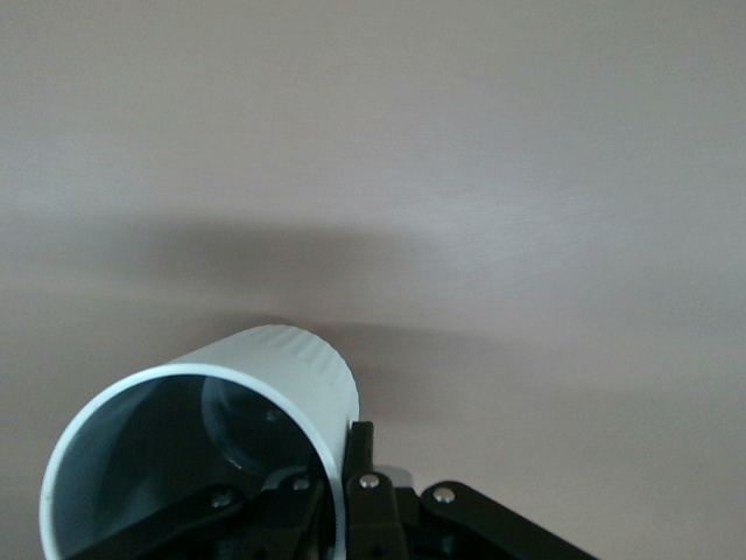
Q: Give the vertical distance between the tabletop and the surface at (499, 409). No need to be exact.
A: 0 millimeters.
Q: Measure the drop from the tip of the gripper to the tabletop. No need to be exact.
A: 80 millimeters.
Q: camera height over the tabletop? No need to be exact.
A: 236 millimeters.
